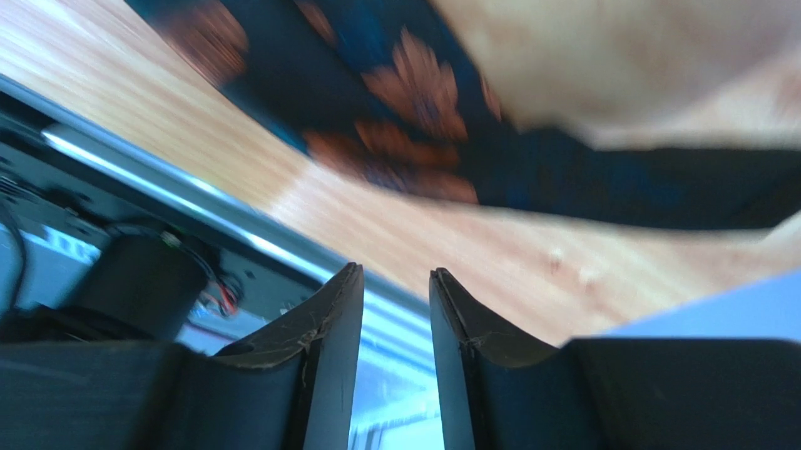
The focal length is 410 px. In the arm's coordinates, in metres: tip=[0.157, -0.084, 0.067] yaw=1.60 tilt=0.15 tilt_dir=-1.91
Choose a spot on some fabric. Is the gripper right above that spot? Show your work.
Fabric: pixel (348, 72)
Where the gripper would land: (411, 171)
Gap right in the picture ≈ -0.026 m
Gap up in the picture ≈ 0.046 m
Picture right, in the arm's axes = (cos(yaw), sin(yaw)) = (cos(1.60), sin(1.60)) = (-0.029, 1.000)
Picture up, in the arm's axes = (-sin(yaw), cos(yaw)) = (-1.000, -0.029)
Move = gap right · picture right + gap up · picture up = -0.026 · (-0.029, 1.000) + 0.046 · (-1.000, -0.029) = (-0.045, -0.027) m
Target = tip + move = (0.157, -0.084) + (-0.045, -0.027) = (0.112, -0.111) m
Length of the move = √((-0.045)² + (-0.027)²) = 0.052 m
Lined up (within 0.02 m)? 0.052 ≥ 0.02, so no
